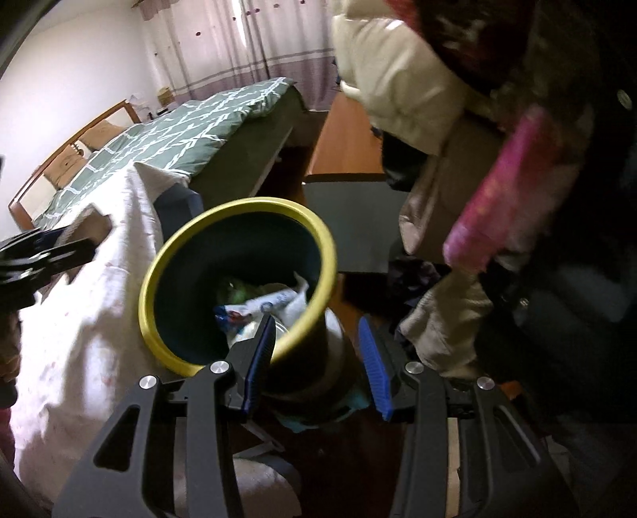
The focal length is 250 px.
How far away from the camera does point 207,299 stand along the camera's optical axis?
0.339m

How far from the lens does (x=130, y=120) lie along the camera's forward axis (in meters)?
1.933

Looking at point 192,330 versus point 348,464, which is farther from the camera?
point 348,464

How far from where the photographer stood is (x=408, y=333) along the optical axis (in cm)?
45.6

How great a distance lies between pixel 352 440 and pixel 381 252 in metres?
0.604

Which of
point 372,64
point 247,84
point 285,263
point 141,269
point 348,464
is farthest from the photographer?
point 247,84

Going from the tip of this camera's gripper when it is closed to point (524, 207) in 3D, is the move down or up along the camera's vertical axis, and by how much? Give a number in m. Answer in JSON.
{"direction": "up", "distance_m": 0.070}

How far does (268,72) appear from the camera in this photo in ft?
6.966

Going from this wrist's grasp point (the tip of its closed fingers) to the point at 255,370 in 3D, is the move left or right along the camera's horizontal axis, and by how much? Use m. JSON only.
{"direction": "left", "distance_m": 0.023}

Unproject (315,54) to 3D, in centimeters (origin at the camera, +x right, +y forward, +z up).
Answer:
(-1.7, 191.2, 219.0)

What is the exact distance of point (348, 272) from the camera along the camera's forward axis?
2.629 ft

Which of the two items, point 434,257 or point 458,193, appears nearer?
point 458,193

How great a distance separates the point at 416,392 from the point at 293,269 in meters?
0.310

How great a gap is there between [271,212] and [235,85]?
9.701ft

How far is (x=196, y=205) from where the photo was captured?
549 mm

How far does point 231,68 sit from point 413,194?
10.027ft

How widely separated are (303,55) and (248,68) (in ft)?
2.198

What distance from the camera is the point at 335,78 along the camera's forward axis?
2092mm

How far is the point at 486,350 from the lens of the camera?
21.8 cm

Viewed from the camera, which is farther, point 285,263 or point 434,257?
point 285,263

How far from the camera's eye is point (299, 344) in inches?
7.20

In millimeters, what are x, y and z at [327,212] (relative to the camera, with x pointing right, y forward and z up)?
(27, 624, 125)

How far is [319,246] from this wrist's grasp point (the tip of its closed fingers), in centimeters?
12.7

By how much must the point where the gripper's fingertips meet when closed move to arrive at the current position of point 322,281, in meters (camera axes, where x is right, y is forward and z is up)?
(0.004, 0.082, 0.019)

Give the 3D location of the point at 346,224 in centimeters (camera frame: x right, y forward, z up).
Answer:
(7.9, 64.3, 9.7)

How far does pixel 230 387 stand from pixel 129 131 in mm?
2858

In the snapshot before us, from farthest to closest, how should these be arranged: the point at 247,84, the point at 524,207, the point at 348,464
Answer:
the point at 247,84
the point at 348,464
the point at 524,207
